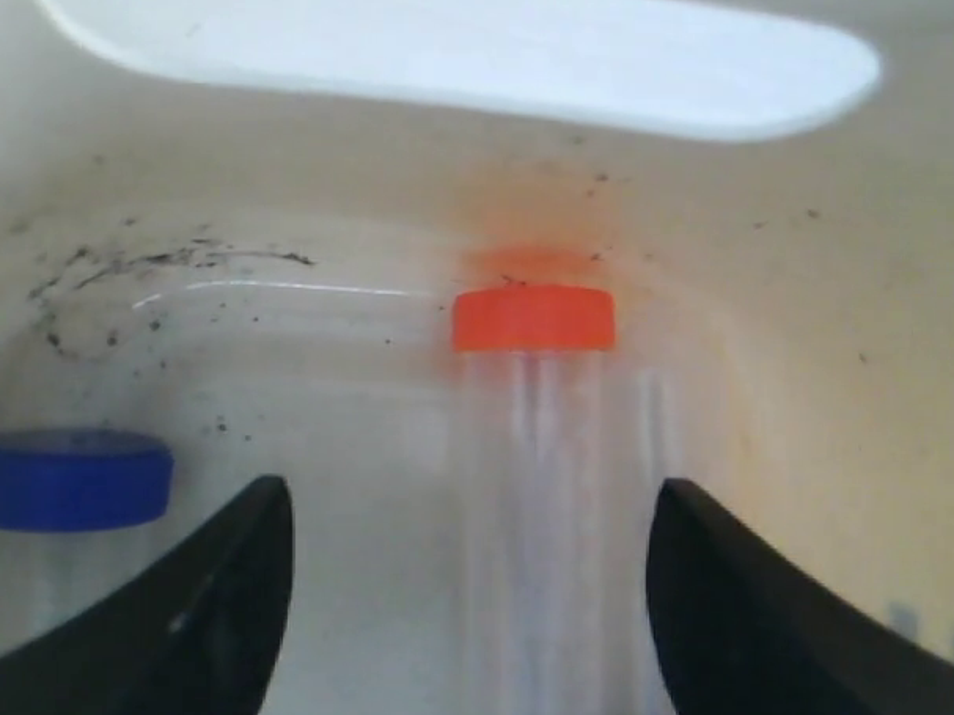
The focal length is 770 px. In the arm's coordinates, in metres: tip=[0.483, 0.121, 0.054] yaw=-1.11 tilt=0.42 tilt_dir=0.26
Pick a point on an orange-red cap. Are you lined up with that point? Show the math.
Orange-red cap: pixel (535, 319)
Going straight down, the gripper lands at: (455, 487)
Gap right in the image ≈ 0.012 m
Gap up in the image ≈ 0.034 m
Image right, in the arm's axes = (cos(yaw), sin(yaw)) = (cos(-1.11), sin(-1.11)) = (0.445, -0.896)
Image up, in the arm's axes = (-sin(yaw), cos(yaw)) = (0.896, 0.445)
Move = gap right × image right + gap up × image up = 0.012 × (0.445, -0.896) + 0.034 × (0.896, 0.445) = (0.036, 0.004) m
Target = tip + move = (0.483, 0.121) + (0.036, 0.004) = (0.519, 0.125) m
Distance to move = √(0.036² + 0.004²) = 0.036 m
Lined up (within 0.02 m)? 0.036 ≥ 0.02, so no
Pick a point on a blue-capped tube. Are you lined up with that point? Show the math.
Blue-capped tube: pixel (76, 480)
Going straight down, the gripper lands at: (455, 487)
Gap right in the image ≈ -0.067 m
Gap up in the image ≈ 0.005 m
Image right, in the arm's axes = (cos(yaw), sin(yaw)) = (cos(-1.11), sin(-1.11)) = (0.445, -0.896)
Image up, in the arm's axes = (-sin(yaw), cos(yaw)) = (0.896, 0.445)
Move = gap right × image right + gap up × image up = -0.067 × (0.445, -0.896) + 0.005 × (0.896, 0.445) = (-0.025, 0.062) m
Target = tip + move = (0.483, 0.121) + (-0.025, 0.062) = (0.458, 0.183) m
Distance to move = √((-0.025)² + 0.062²) = 0.067 m
Lined up (within 0.02 m)? 0.067 ≥ 0.02, so no
